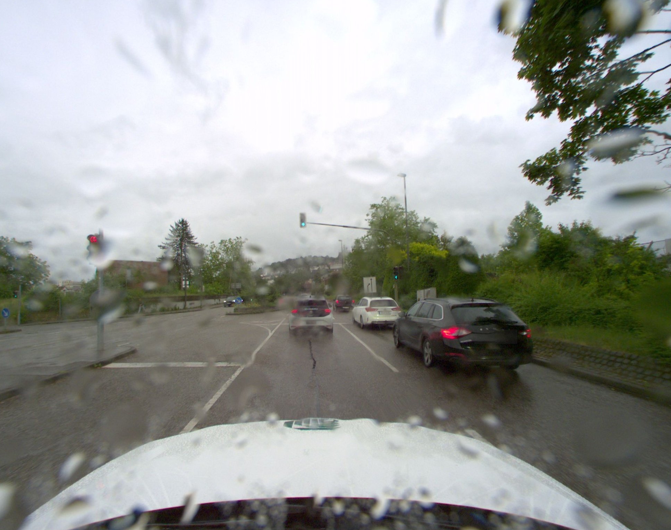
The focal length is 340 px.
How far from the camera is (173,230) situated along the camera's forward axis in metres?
70.8

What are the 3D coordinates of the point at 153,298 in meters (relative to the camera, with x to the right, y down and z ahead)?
(-20.71, 3.75, 36.29)

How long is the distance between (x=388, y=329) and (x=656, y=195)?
9087 mm

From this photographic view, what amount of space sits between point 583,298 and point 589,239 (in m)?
6.89

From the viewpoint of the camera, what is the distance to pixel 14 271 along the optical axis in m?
56.9

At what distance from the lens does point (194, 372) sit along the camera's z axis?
21.2 ft

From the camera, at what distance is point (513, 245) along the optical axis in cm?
4285

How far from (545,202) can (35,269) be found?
256 feet

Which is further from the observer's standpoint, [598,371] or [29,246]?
[29,246]

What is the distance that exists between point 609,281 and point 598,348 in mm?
5985

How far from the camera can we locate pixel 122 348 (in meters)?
8.89

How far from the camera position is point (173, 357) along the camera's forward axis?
8157 mm

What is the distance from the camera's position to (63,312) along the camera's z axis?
28743 millimetres

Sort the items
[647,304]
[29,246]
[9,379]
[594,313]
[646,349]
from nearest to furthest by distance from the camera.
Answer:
[9,379]
[646,349]
[647,304]
[594,313]
[29,246]

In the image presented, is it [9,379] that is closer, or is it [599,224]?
[9,379]

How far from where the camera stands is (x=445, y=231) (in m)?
73.1

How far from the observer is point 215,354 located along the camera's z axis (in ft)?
28.5

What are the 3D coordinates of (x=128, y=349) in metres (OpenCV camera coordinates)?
(-5.93, 2.36, 8.98)

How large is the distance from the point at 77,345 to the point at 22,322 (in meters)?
23.4

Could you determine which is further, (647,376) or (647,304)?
(647,304)

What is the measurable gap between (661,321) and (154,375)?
9.23 m

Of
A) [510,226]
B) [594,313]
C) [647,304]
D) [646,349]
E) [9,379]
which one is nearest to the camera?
[9,379]

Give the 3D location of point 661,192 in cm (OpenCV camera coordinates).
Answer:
(718, -155, 834)
